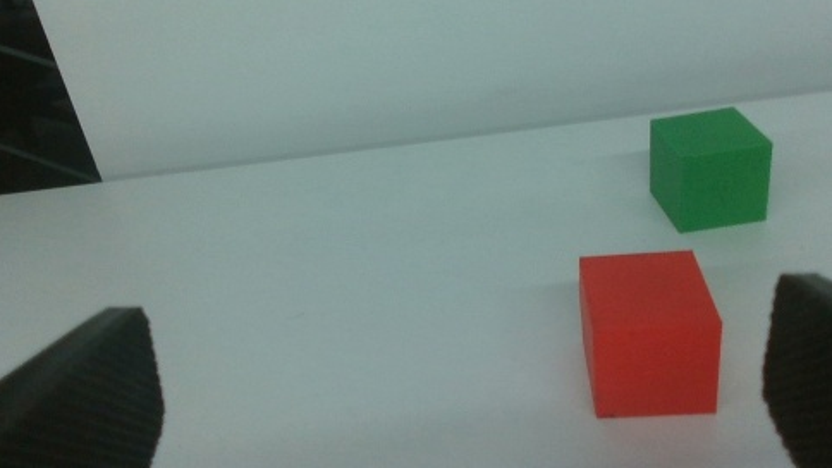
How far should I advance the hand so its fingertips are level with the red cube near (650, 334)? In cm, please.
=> around 16 cm
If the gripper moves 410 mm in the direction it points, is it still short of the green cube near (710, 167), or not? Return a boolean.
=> false
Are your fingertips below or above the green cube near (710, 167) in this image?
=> below
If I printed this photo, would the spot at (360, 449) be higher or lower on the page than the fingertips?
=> lower
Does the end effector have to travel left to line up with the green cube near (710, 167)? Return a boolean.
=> false
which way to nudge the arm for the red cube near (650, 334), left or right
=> right
